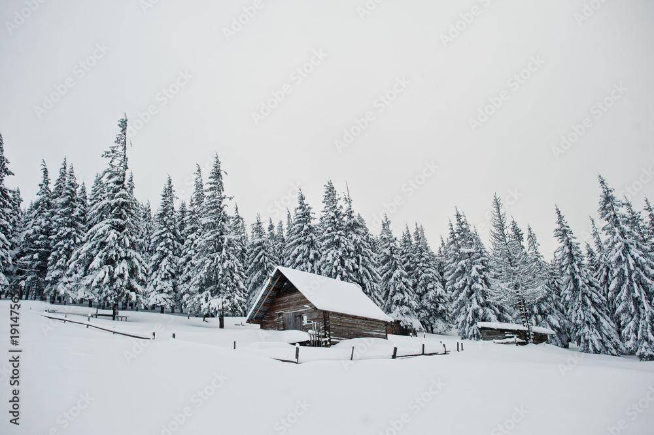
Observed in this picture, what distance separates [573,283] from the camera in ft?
123

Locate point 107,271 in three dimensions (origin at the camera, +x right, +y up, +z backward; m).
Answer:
(-19.03, -4.65, -30.20)

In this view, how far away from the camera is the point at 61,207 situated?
3984 cm

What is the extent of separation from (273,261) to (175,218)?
1375 cm

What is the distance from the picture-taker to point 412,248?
4706 centimetres

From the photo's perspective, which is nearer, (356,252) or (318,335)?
(318,335)

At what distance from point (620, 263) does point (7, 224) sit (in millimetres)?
57337

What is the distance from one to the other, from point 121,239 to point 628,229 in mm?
46860

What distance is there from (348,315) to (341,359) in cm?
1062

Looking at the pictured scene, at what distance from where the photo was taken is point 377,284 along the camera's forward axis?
40.9 meters

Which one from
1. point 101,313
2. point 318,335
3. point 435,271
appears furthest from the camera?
point 435,271

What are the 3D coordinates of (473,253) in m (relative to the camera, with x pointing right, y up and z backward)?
(16.81, -4.14, -40.03)

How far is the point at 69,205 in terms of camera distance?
39750 millimetres

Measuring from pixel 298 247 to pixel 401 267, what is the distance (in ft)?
42.0

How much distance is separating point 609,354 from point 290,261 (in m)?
34.6

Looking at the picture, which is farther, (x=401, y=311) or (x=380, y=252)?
(x=380, y=252)

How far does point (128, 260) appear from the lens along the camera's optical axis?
3216cm

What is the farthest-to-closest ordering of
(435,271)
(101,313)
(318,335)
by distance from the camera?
(435,271) → (101,313) → (318,335)

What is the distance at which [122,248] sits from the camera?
103ft

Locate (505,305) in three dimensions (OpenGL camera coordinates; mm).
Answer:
(20059, -9937, -39188)

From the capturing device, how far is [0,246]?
31.2 meters

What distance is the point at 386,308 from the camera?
4222cm

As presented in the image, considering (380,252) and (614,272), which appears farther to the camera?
(380,252)
